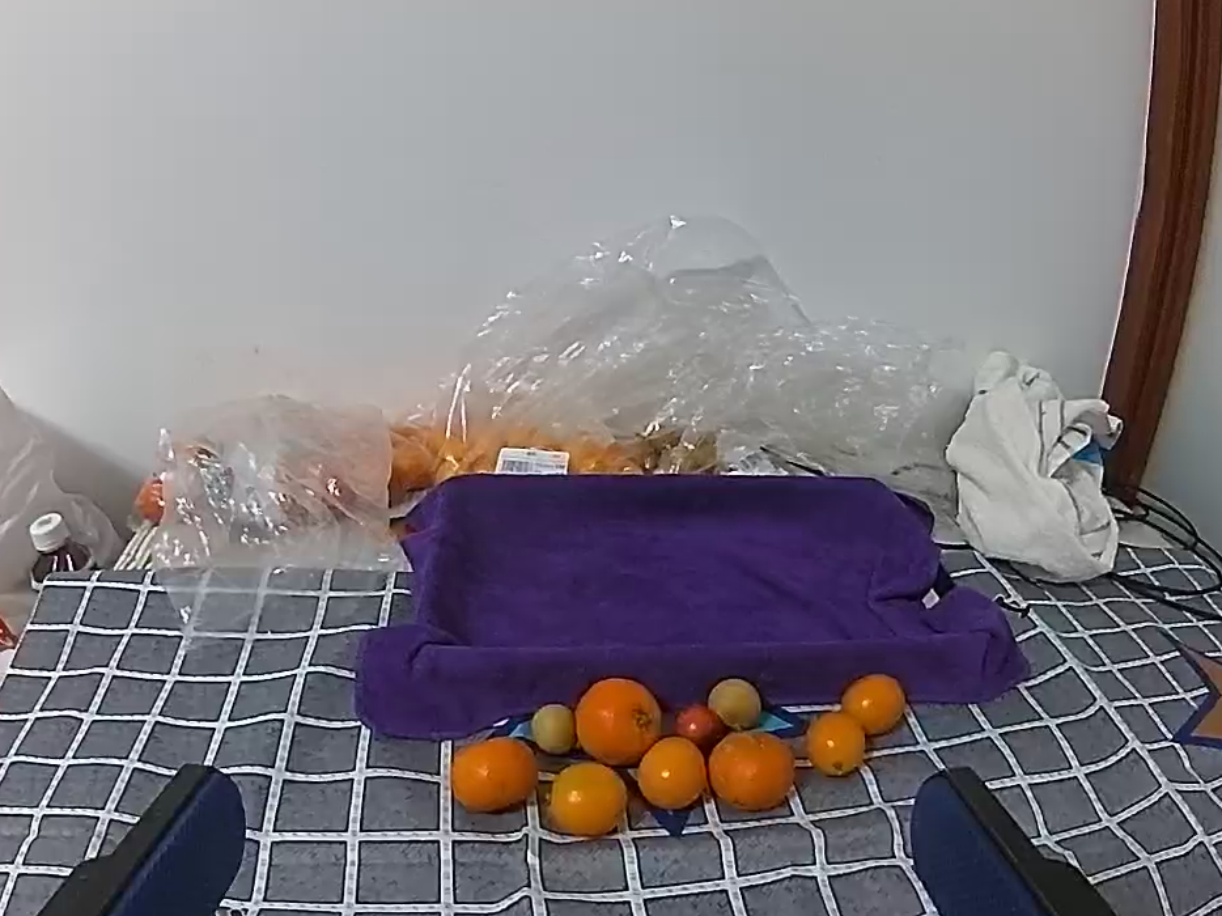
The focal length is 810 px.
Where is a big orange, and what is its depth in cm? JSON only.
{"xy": [618, 712], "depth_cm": 38.1}
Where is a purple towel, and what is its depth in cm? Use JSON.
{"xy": [675, 582], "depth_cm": 53.2}
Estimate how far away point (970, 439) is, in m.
0.612
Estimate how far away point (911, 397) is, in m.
0.673
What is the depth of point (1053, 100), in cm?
58.5
